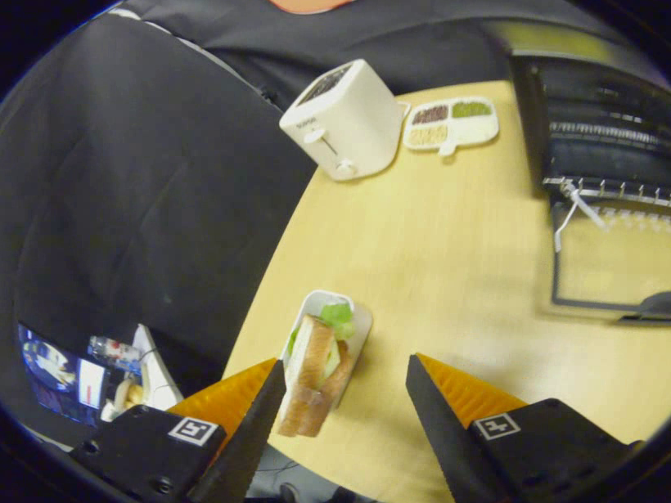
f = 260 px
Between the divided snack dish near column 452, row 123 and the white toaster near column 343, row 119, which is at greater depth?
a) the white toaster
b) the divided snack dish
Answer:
b) the divided snack dish
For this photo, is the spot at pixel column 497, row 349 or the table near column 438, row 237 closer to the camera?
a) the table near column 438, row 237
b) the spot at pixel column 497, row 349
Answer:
b) the spot at pixel column 497, row 349
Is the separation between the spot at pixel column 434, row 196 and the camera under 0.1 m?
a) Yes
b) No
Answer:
b) No
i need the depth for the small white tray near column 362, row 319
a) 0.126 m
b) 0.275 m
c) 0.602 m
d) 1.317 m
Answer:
b) 0.275 m
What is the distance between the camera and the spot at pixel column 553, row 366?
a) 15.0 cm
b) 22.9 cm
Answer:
a) 15.0 cm
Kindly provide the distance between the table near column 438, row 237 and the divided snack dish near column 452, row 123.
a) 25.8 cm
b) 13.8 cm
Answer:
a) 25.8 cm
